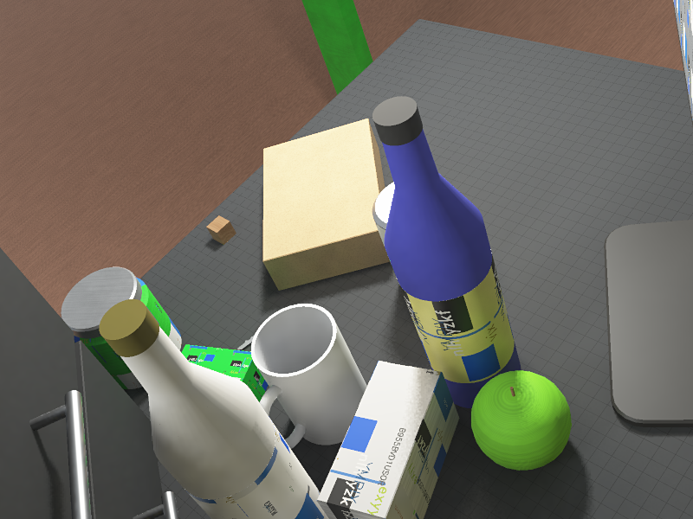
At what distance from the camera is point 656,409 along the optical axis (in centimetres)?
66.1

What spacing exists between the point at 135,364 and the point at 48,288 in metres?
1.942

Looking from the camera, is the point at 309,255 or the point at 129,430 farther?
the point at 309,255

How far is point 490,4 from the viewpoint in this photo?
2.601m

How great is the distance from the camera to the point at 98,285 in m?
0.826

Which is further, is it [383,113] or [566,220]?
[566,220]

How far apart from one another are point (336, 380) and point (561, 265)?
0.261 meters

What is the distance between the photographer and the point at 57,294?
2268 millimetres

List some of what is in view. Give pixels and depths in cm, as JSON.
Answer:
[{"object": "mug", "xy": [316, 387], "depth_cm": 68.1}, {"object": "box", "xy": [321, 205], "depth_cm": 89.0}, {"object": "bottle", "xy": [210, 427], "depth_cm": 52.6}]

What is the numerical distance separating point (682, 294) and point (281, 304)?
0.393m

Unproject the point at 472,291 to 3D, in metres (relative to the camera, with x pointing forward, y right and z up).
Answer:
(0.618, 0.094, -0.024)

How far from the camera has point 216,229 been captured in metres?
0.961

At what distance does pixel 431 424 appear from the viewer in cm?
66.2

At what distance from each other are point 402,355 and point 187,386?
0.310 metres

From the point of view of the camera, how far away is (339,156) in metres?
0.939

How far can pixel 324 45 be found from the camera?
6.819 feet

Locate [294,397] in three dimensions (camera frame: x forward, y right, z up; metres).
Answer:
(0.689, -0.044, -0.115)

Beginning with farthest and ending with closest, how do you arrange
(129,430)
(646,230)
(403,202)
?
1. (646,230)
2. (129,430)
3. (403,202)
